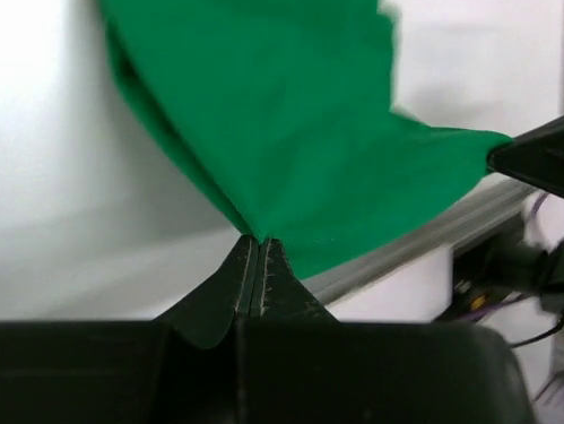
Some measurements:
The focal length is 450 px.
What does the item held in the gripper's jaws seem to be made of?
It seems to be made of soft fabric.
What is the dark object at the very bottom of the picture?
It is the black gripper that belongs to the camera's own arm or handle.
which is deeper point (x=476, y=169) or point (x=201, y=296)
point (x=476, y=169)
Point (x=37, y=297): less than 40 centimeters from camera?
yep
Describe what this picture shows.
A black gripper at the bottom of the view pinches a piece of green cloth above a white surface, while another dark gripper tip touches the cloth's corner on the right.
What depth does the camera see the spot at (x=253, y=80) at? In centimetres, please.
28.0 centimeters
